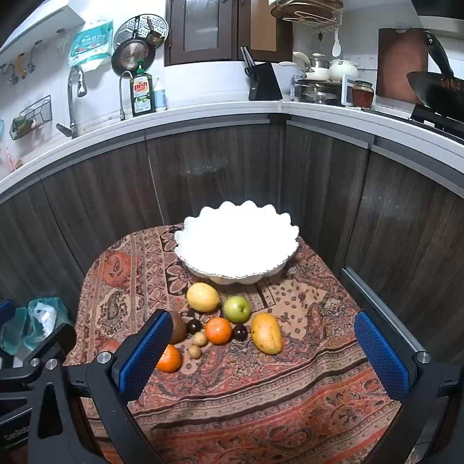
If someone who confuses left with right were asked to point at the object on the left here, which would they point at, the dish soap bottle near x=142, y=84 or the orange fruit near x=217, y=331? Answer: The orange fruit
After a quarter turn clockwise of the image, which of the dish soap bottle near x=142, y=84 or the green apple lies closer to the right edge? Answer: The dish soap bottle
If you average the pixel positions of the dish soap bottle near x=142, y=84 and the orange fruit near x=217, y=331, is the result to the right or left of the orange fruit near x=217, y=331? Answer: Left
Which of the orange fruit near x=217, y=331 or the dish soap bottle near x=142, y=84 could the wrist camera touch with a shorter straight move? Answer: The orange fruit
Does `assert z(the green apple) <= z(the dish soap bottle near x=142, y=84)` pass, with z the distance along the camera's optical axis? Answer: Yes
